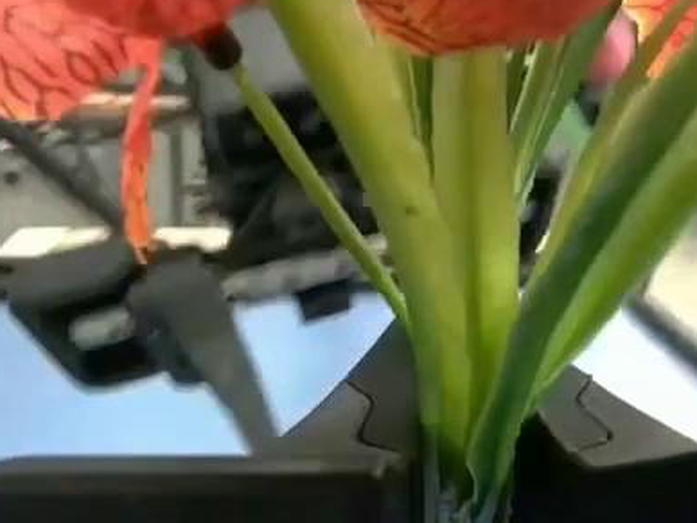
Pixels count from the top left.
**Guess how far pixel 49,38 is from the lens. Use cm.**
~7.8 centimeters

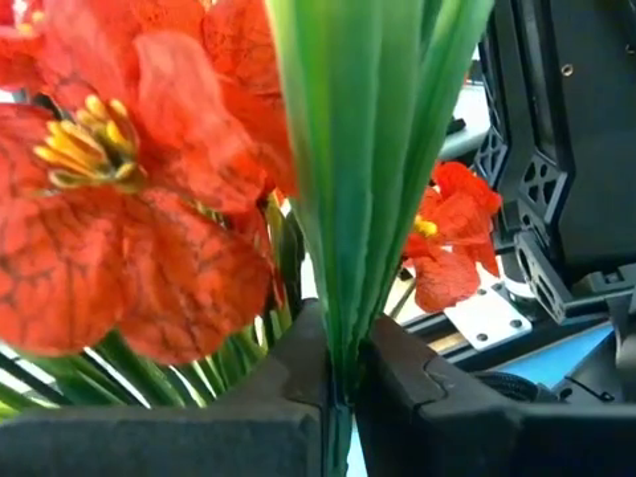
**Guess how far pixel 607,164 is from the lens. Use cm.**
~19.4 centimeters

